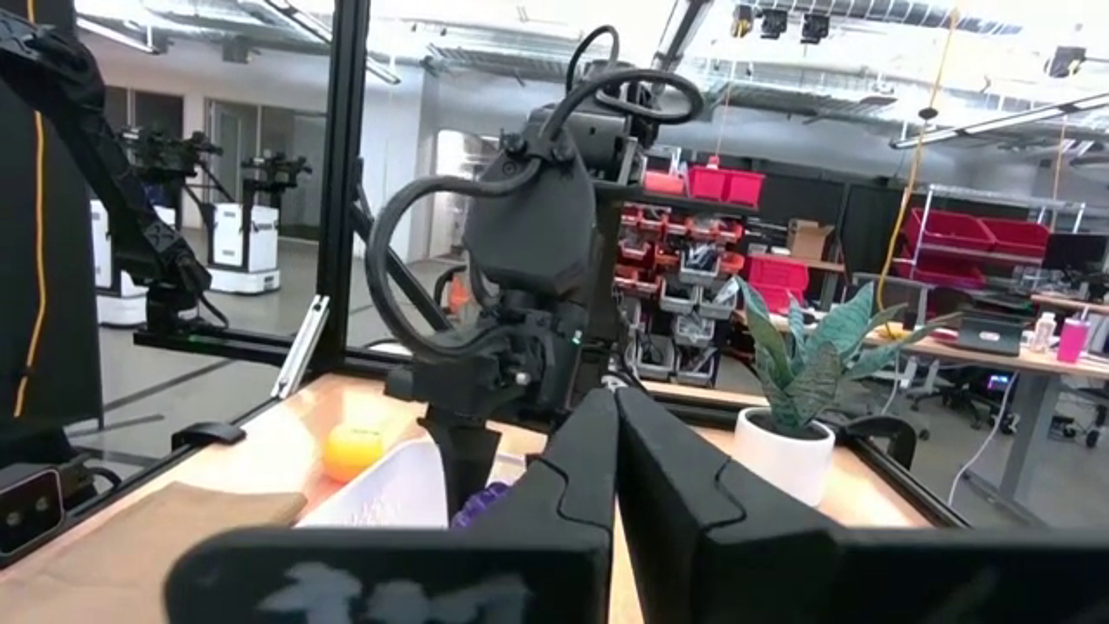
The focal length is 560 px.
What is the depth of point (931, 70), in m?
4.340
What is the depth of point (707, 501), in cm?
6.2
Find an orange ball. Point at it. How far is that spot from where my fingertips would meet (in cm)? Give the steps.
Where the fingertips would meet: at (611, 409), depth ≈ 10.9 cm
Orange ball: at (352, 448), depth ≈ 49.0 cm
Forward = object depth − fingertip depth = 49.0 − 10.9 = 38.1 cm
Right of the fingertips ≈ -19.0 cm
Down from the fingertips ≈ 9.9 cm
Distance = √(forward² + right² + down²) = √(38.1² + (-19.0)² + 9.9²) = 43.7 cm
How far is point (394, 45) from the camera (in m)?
4.787
